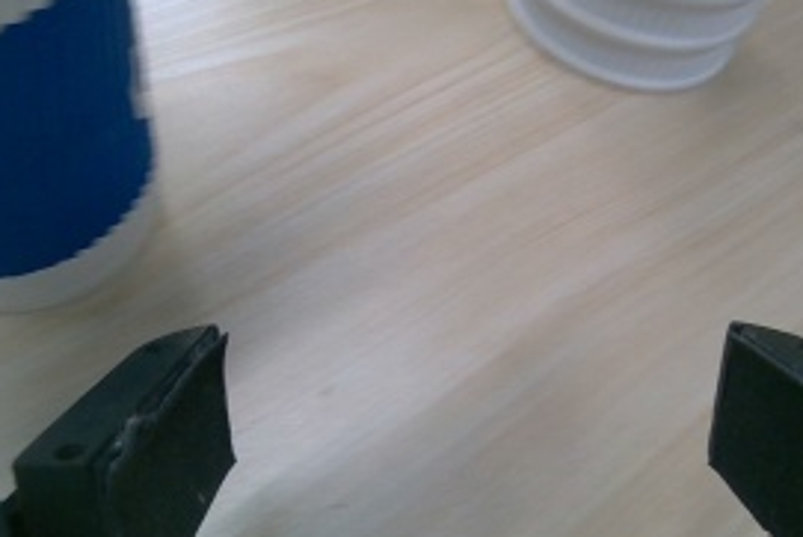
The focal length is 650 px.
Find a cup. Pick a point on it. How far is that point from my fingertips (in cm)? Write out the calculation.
Where the fingertips would meet: at (464, 363), depth ≈ 11.4 cm
Cup: at (641, 25), depth ≈ 18.4 cm
Ahead = object depth − fingertip depth = 18.4 − 11.4 = 7.0 cm
Right of the fingertips ≈ 5.7 cm
Down from the fingertips ≈ -9.2 cm
Straight-line distance = √(ahead² + right² + down²) = √(7.0² + 5.7² + (-9.2)²) = 12.9 cm
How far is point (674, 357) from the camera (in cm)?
15.5
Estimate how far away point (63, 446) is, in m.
0.068
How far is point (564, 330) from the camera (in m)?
0.155
